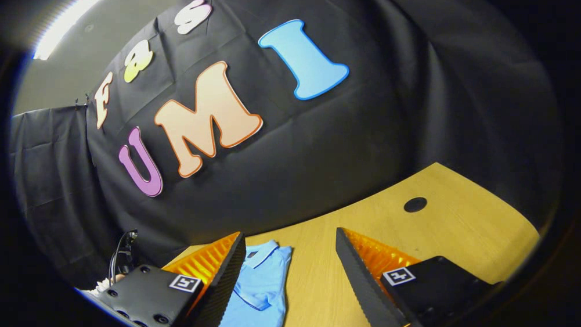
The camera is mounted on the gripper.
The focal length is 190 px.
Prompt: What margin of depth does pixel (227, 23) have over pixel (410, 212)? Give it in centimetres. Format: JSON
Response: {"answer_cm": 12.4}

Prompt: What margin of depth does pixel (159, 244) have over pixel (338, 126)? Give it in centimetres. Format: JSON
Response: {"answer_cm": 23.7}

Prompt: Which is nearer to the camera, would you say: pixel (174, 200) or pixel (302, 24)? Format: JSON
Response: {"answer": "pixel (302, 24)"}

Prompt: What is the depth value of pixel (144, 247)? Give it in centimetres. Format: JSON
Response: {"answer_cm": 69.2}

